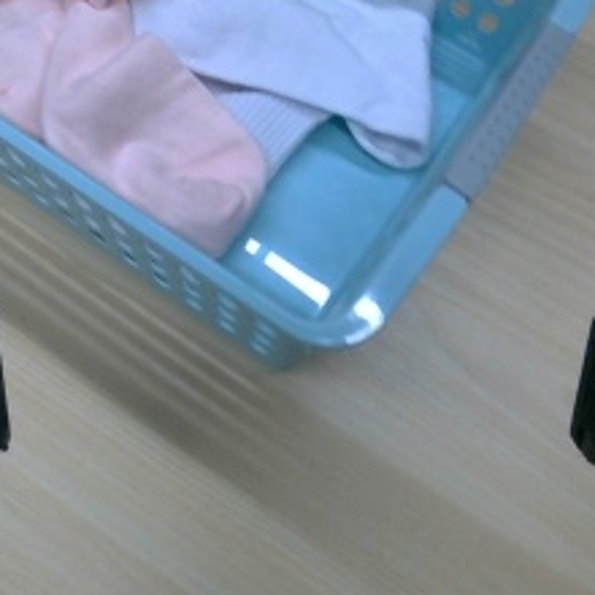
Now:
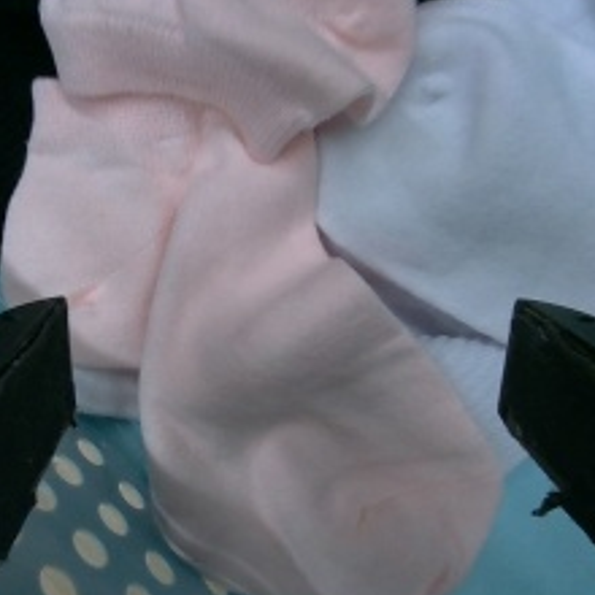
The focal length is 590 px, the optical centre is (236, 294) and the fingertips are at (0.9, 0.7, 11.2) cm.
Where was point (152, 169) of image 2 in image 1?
[38, 27]
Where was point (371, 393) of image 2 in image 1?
[176, 114]
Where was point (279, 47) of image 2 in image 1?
out of view
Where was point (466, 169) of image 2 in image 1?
out of view
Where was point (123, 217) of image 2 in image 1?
[23, 51]
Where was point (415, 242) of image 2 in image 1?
[188, 40]
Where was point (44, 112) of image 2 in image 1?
out of view
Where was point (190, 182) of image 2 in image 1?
[60, 30]
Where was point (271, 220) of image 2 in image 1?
[108, 37]
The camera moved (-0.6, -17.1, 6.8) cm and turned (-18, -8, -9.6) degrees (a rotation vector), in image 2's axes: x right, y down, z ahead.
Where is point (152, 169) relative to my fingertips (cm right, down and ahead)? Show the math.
In image 1: (38, 27)
Lens distortion: small
Corrected for the turn = (38, 27) rotated by (18, 8, 9.6) degrees = (164, -258)
Disparity in y = -258 - 169 = -427 px
Pixels from centre = -258 - 294 = -552 px
Depth = (focal length * move down - pixels from centre * move ahead) / disparity = (590 * (-17.1) - (-552) * 6.8) / (-427) = (-10089 - (-3753.6)) / (-427) = -6335.4 / (-427) = 14.8 cm
Right of the camera = (x - centre x) * depth / focal length = (152 - 236) * 14.8 / 590 = -2.1 cm
Down from the camera = (y - centre y) * depth / focal length = (169 - 294) * 14.8 / 590 = -3.1 cm
Offset = (right, down, depth) - fingertips = (-2.1, -3.1, 14.8) - (0.9, 0.7, 11.2) = (-3.0, -3.8, 3.6) cm
Would closing now pinch that exact spot? no
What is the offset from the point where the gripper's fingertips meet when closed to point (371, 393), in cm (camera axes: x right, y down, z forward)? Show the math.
In image 1: (176, 114)
Lens distortion: small
Corrected for the turn = (176, 114) rotated by (18, 8, 9.6) degrees = (309, -120)
Disparity in y = -120 - 393 = -513 px
Pixels from centre = -120 - 294 = -414 px
Depth = (focal length * move down - pixels from centre * move ahead) / disparity = (590 * (-17.1) - (-414) * 6.8) / (-513) = (-10089 - (-2815.2)) / (-513) = -7273.8 / (-513) = 14.2 cm
Right of the camera = (x - centre x) * depth / focal length = (371 - 236) * 14.2 / 590 = 3.2 cm
Down from the camera = (y - centre y) * depth / focal length = (393 - 294) * 14.2 / 590 = 2.4 cm
Offset = (right, down, depth) - fingertips = (3.2, 2.4, 14.2) - (0.9, 0.7, 11.2) = (2.3, 1.7, 3.0) cm
Would closing now pinch that exact spot? no
